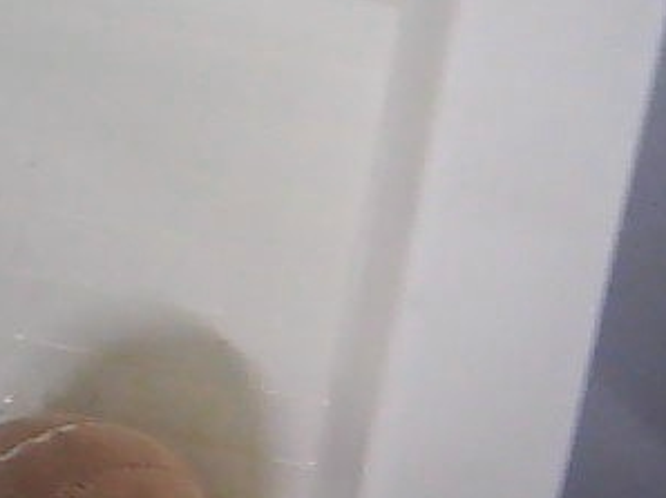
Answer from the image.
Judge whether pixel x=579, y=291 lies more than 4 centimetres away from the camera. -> Yes.
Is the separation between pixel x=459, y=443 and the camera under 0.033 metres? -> No.
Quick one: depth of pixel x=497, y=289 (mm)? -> ~79 millimetres.
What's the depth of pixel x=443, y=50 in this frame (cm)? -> ~8.1 centimetres.
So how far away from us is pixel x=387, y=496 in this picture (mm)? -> ~78 millimetres.
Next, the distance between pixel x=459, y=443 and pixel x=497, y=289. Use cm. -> ~1.1 centimetres.
